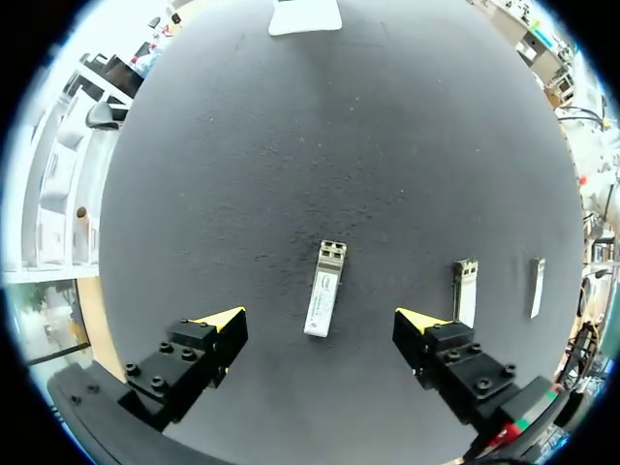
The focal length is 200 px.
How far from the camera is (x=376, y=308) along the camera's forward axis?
0.112m

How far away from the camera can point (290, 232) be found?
0.391ft

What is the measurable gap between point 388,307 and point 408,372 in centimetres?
5.4

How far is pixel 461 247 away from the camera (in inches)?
4.35

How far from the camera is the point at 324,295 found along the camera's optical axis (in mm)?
112

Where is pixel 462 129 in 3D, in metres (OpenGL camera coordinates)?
(0.114, 0.085, -0.115)

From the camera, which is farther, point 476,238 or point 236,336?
point 476,238

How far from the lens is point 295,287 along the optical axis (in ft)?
0.382

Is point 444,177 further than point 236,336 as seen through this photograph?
Yes

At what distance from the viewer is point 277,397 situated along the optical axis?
11.1 centimetres

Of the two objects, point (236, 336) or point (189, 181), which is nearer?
point (236, 336)

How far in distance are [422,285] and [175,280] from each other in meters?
0.172

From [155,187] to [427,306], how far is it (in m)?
0.228

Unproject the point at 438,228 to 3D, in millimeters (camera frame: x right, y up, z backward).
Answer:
(75, 6, -113)

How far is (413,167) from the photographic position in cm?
11.6

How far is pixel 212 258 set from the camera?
0.400 ft

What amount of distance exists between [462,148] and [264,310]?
180 millimetres

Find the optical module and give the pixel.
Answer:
(326,289)
